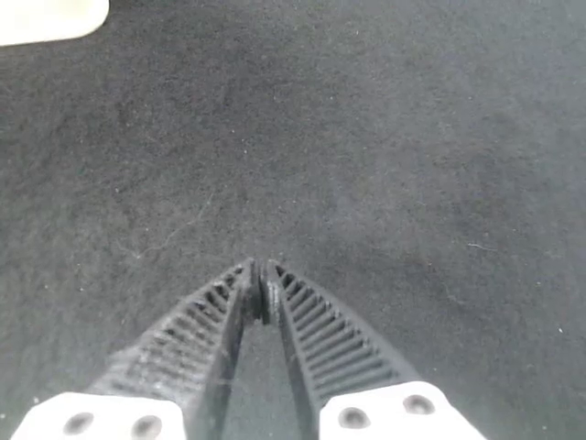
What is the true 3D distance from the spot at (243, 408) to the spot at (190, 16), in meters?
Roughly 0.184 m.

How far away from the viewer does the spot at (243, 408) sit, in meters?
Maybe 0.155 m.

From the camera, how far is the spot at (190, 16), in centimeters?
It's about 21.1 cm away.

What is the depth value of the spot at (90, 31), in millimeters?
Approximately 203 mm.

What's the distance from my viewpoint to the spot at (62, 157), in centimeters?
18.1 cm.

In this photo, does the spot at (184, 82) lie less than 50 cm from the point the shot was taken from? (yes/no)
yes

